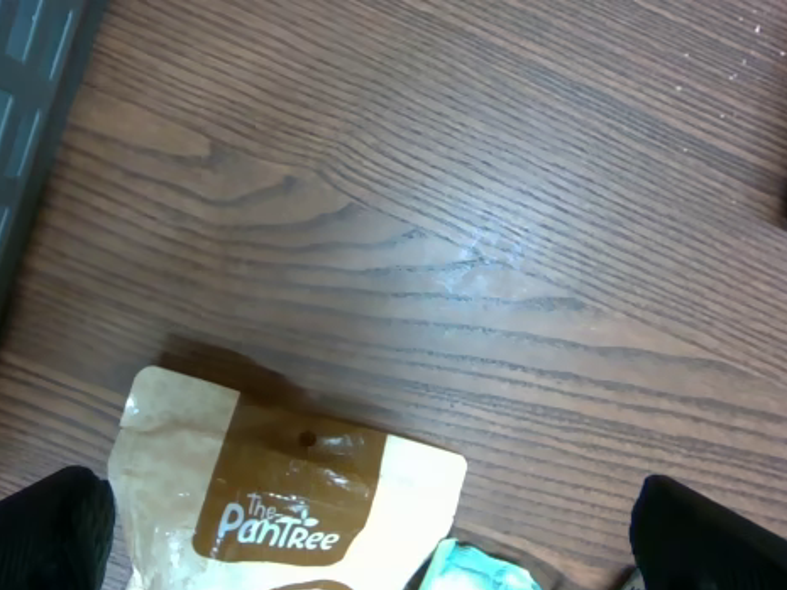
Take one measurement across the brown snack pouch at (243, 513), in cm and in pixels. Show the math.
Real size ≈ 14.3 cm
Endpoints: (108, 474), (421, 564)
Size in the image = √((421 - 108)² + (564 - 474)²) = 326 px
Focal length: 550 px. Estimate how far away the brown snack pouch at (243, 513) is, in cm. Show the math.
Distance = focal length × real size / size in the image = 550 × 14.3 / 326 = 24.1 cm
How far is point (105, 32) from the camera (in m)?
0.235
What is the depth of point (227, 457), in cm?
22.6
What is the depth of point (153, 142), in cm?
24.1
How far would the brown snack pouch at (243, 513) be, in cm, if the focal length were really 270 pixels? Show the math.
Distance = focal length × real size / size in the image = 270 × 14.3 / 326 = 11.8 cm
